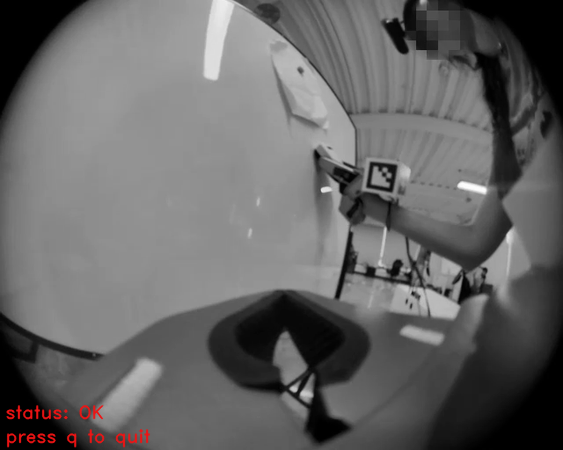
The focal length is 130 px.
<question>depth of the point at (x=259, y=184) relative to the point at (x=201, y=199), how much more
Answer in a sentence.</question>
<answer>It's 6.0 cm deeper.</answer>
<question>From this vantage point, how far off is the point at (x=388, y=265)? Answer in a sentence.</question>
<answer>I'd estimate 461.5 cm.</answer>
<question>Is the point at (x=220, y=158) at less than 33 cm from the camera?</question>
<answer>Yes.</answer>
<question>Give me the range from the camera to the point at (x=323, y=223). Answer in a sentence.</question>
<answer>The camera is 37.1 cm from the point at (x=323, y=223).</answer>
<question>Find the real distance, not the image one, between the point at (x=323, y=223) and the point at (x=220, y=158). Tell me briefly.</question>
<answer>Just about 30.2 cm.</answer>
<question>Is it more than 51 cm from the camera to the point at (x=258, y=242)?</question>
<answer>No.</answer>
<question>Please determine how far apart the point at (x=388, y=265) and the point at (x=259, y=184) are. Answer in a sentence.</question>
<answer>I get 653.3 cm.</answer>
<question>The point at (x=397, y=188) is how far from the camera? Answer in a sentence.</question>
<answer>That's 18.7 cm.</answer>
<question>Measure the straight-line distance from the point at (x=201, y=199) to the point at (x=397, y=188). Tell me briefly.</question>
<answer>About 31.1 cm, straight-line.</answer>
